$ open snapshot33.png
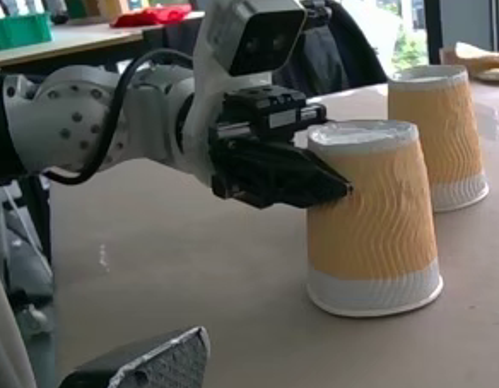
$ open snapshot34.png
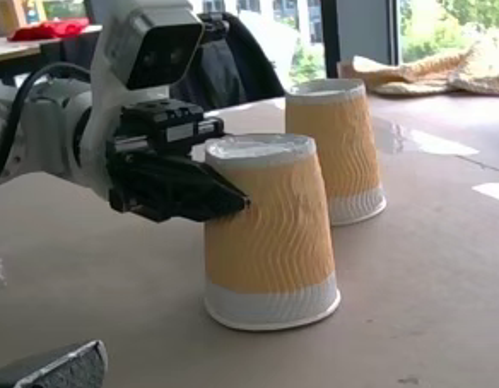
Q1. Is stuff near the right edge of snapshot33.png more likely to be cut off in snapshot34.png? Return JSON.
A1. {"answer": "no"}

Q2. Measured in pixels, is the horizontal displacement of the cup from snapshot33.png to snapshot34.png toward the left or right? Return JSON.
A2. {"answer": "left"}

